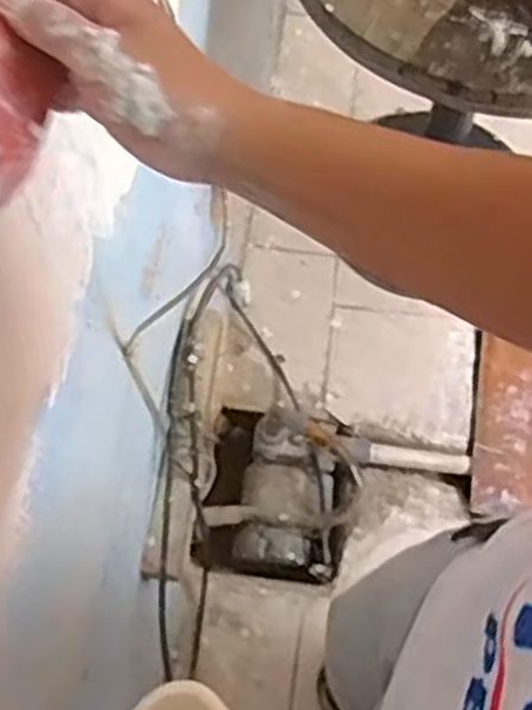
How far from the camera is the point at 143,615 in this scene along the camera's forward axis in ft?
3.85

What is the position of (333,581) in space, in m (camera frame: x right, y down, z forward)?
(0.110, 0.352, 1.500)

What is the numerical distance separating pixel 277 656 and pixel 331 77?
1.16m

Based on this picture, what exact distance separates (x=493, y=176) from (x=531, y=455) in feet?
4.06

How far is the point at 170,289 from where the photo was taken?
1032mm

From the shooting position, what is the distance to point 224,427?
166.2cm

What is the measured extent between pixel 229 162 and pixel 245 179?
0.044ft

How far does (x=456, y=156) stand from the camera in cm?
42.9

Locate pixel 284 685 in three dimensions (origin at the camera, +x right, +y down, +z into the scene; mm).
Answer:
(31, 484, 1440)

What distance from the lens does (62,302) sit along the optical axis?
70.5cm

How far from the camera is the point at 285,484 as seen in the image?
5.075 feet

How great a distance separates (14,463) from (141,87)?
0.35 m

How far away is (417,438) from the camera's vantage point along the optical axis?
1582 mm

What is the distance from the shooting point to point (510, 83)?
3.120 ft

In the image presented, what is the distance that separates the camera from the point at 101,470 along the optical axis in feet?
2.88

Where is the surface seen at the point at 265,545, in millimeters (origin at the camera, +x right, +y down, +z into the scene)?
(2, 303, 1540)
